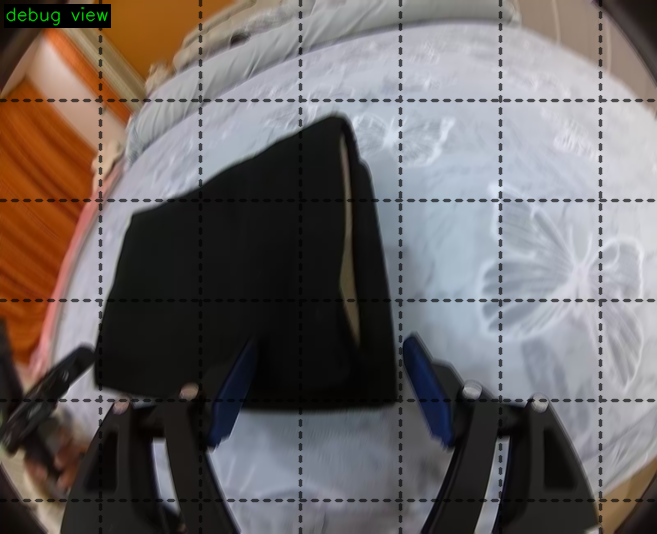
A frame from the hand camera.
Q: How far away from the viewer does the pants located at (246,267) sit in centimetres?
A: 14.4
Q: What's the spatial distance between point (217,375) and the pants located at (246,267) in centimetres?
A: 7.4
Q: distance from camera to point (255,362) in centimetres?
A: 11.3
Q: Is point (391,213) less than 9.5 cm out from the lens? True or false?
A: false
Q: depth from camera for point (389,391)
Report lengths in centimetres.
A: 11.8
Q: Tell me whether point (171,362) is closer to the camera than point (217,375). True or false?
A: false
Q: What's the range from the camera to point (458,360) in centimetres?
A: 11.6
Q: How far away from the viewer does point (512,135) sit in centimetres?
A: 16.3
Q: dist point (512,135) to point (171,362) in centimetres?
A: 34.1
